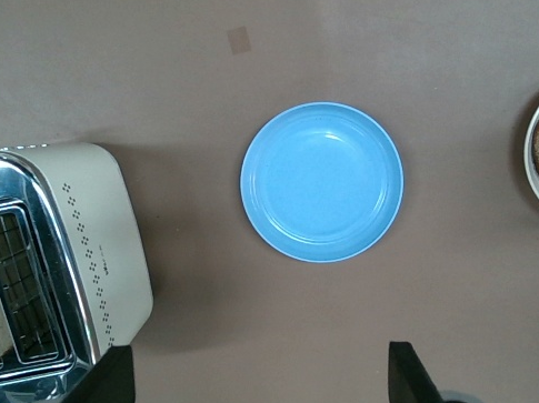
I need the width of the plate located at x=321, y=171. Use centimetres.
20.0 cm.
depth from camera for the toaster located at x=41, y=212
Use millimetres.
369 mm.
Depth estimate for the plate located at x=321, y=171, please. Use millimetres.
541 mm.
